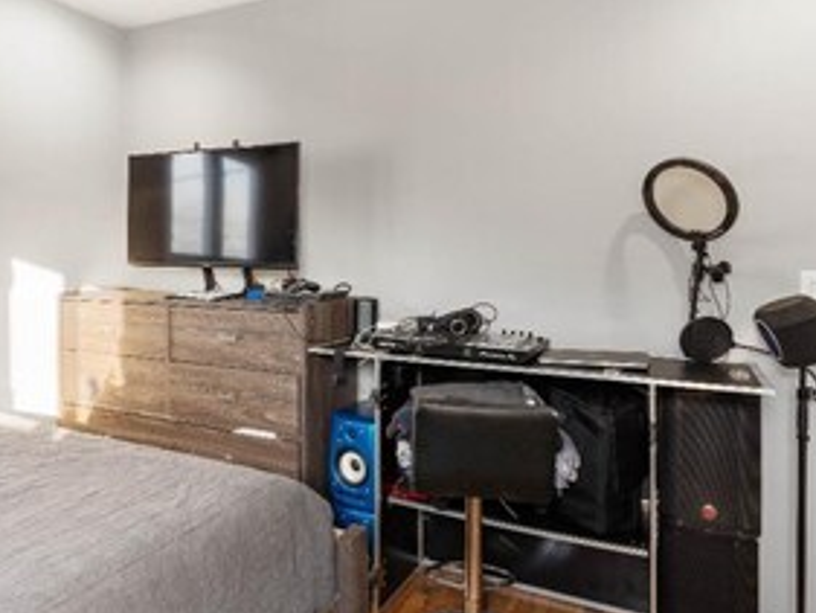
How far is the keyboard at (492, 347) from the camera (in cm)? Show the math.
Edge pixels: (453, 344), (547, 350)
Physical size: about 32.5 cm
Size in the image = sqrt((547 - 453)^2 + (350 - 344)^2) = 94 px
Focal length: about 680 px
Depth = focal length * physical size / size in the image = 680 * 32.5 / 94 = 235.1 cm
